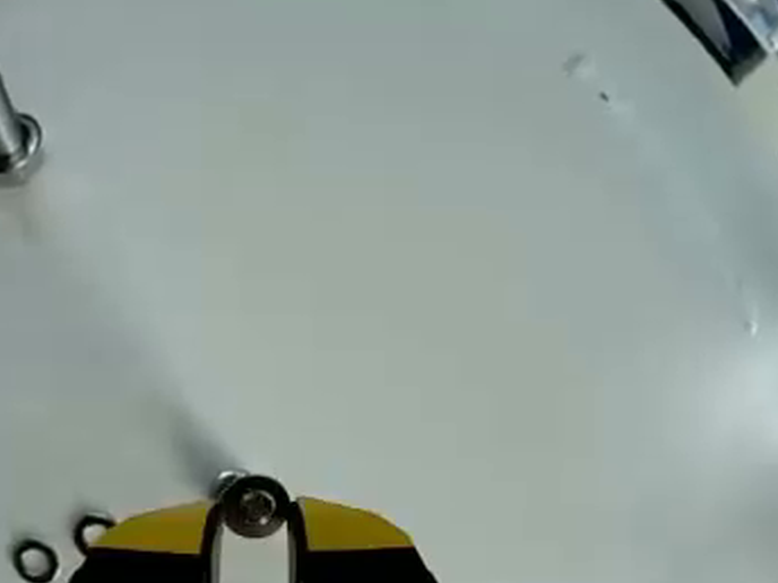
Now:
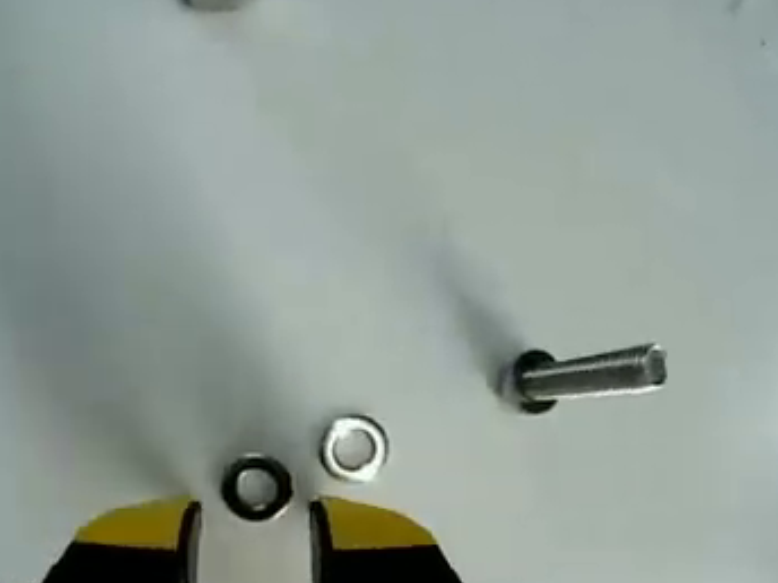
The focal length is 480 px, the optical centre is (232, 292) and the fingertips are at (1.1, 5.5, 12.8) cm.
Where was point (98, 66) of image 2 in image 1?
out of view
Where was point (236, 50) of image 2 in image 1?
[25, 222]
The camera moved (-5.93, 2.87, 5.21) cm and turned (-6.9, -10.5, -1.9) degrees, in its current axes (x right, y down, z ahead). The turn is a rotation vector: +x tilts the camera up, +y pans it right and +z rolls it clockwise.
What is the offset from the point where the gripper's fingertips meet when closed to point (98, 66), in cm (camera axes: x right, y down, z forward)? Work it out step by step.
Same point in image 1: out of view, so can't triangulate
Estimated depth ≈ 16.0 cm
Right of the camera ≈ -5.0 cm
Down from the camera ≈ -8.5 cm
From the fingertips = (right, down, depth) − fingertips = (-5.0, -8.5, 16.0) − (1.1, 5.5, 12.8) = (-6.1, -14.0, 3.2) cm
Would closing now pinch that exact spot? no
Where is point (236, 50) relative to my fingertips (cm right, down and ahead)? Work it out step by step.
Same point in image 1: (25, 222)
Lens distortion: too large to triangulate
Estimated depth ≈ 15.7 cm
Right of the camera ≈ 0.1 cm
Down from the camera ≈ -8.7 cm
From the fingertips = (right, down, depth) − fingertips = (0.1, -8.7, 15.7) − (1.1, 5.5, 12.8) = (-1.0, -14.2, 2.9) cm
Would closing now pinch that exact spot? no
